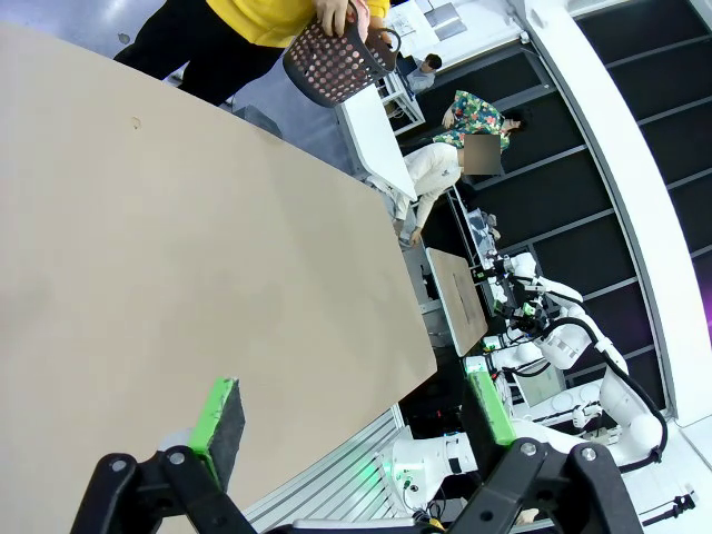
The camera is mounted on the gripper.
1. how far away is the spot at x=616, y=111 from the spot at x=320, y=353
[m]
About 4.52 meters.
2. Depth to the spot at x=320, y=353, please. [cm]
About 67 centimeters.
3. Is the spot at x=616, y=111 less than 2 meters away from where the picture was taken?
Nope.
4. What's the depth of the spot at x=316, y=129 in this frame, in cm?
322 centimeters or so.
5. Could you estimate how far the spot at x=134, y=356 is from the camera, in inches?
Looks like 14 inches.
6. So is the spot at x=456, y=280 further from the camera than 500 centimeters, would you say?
Nope.
